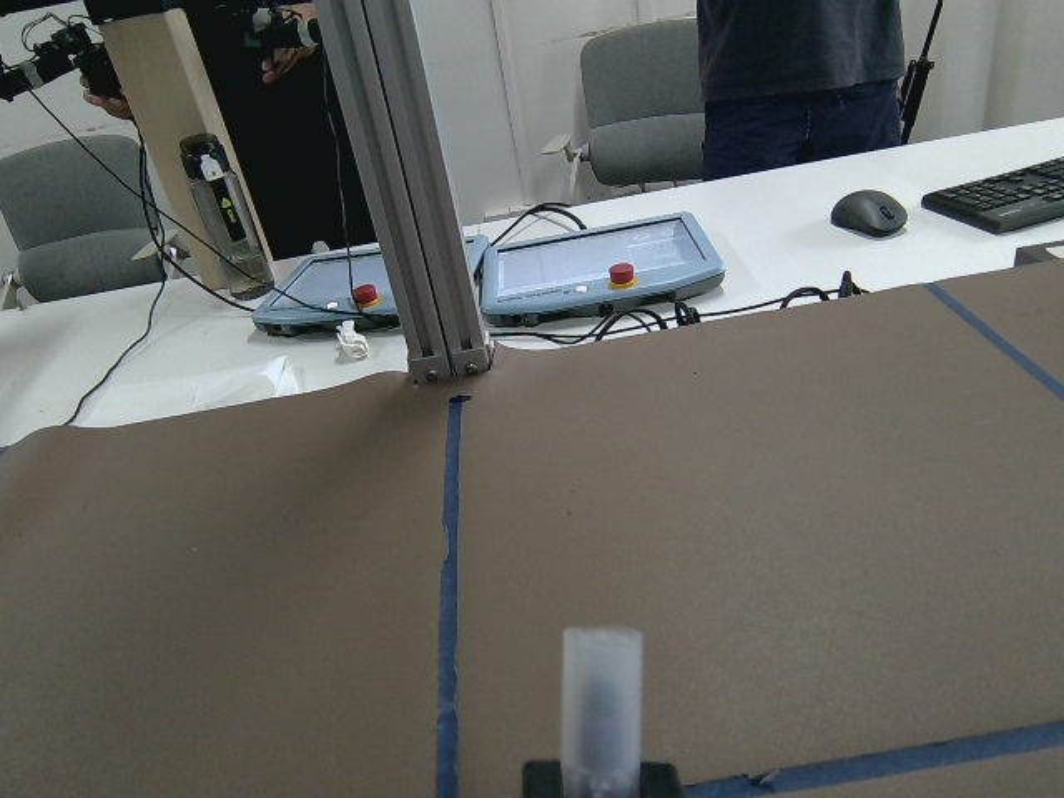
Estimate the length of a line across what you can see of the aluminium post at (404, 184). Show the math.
Real size ≈ 5.9 cm
Edges: (367, 194), (448, 174)
Apparent size = √((448 − 367)² + (194 − 174)²) = 83 px
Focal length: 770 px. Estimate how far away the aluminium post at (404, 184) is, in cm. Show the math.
Depth = focal length × real size / apparent size = 770 × 5.9 / 83 = 54.7 cm
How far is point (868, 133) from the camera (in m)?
1.37
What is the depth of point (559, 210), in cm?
124.6
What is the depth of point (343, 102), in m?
0.51
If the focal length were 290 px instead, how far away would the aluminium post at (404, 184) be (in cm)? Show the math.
Depth = focal length × real size / apparent size = 290 × 5.9 / 83 = 20.6 cm
